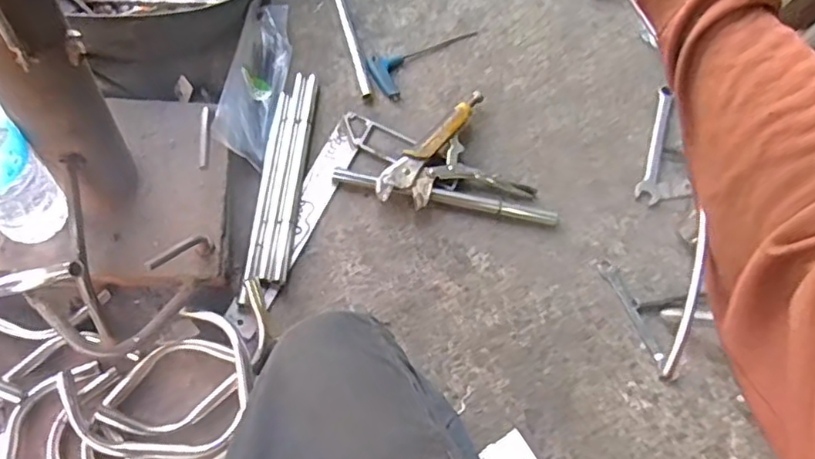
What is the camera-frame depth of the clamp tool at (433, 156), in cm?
86.1
